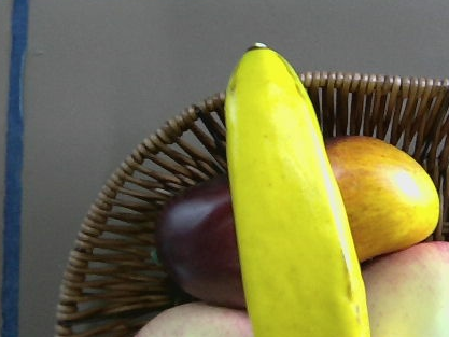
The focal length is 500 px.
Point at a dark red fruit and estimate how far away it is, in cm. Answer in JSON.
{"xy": [194, 226], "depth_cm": 20.5}
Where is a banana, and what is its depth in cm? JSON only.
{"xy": [305, 291], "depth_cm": 15.7}
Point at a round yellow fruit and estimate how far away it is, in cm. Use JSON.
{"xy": [391, 197], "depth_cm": 19.9}
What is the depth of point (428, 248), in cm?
20.4
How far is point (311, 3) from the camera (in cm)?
26.3
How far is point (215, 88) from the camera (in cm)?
26.5
